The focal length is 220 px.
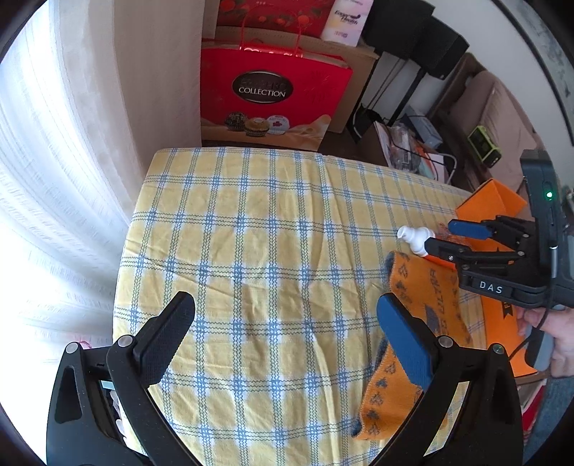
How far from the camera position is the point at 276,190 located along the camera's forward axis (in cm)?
22.4

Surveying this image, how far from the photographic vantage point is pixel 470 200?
26.1 centimetres

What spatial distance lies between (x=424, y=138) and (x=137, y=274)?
0.97 meters

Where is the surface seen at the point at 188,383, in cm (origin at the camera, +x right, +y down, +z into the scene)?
(-7.4, 11.7, 12.9)

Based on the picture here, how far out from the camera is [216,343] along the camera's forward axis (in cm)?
14.9

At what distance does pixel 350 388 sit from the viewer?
0.15 metres

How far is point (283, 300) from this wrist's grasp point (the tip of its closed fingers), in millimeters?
50

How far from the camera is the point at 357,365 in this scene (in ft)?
0.52

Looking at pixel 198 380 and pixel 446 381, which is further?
pixel 198 380

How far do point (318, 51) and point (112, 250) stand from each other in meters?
0.53

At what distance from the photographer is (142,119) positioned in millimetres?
197

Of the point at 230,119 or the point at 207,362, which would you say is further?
the point at 230,119

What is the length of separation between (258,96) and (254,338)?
41.6 cm

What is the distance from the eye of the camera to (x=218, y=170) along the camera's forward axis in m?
0.22

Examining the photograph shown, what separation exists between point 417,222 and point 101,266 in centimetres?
45.9

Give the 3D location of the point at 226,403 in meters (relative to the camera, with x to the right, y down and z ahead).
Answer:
(-0.045, 0.132, 0.128)

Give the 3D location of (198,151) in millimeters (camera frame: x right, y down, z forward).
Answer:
(-99, -92, 230)

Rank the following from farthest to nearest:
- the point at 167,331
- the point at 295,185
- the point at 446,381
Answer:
the point at 295,185 → the point at 167,331 → the point at 446,381

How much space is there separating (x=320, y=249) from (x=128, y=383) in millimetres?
184

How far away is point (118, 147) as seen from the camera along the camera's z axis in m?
0.15

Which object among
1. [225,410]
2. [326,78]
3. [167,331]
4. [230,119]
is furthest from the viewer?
[230,119]

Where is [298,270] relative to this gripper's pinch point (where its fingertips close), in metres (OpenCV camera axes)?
(0.012, -0.001, 0.060)

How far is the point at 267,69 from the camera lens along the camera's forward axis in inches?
12.82

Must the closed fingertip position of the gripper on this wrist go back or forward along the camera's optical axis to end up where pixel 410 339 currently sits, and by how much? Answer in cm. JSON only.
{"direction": "back", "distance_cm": 5.9}

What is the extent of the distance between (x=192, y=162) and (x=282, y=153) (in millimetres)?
104

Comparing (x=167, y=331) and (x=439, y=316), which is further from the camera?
(x=439, y=316)

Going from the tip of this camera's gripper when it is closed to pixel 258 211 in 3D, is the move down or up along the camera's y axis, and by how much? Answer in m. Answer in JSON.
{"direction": "up", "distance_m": 0.054}
